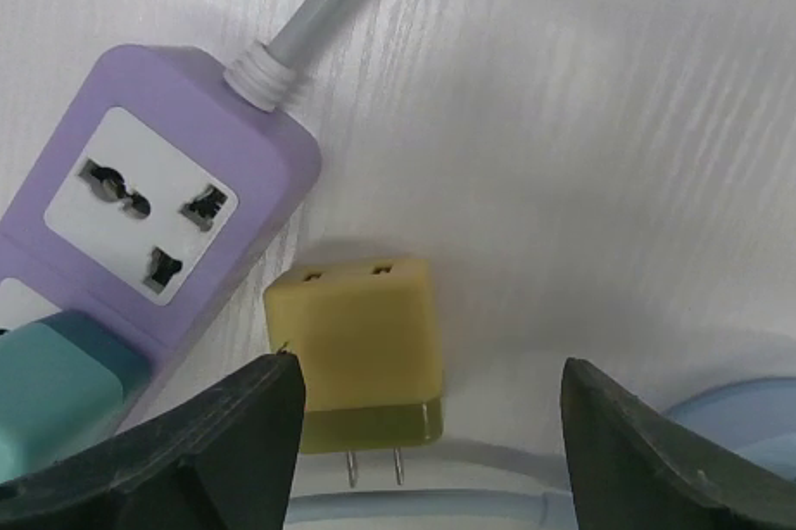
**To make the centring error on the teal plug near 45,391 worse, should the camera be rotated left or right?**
right

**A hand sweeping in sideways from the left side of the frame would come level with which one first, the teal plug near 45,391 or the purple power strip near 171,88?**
the teal plug

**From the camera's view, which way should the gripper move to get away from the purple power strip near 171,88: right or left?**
right

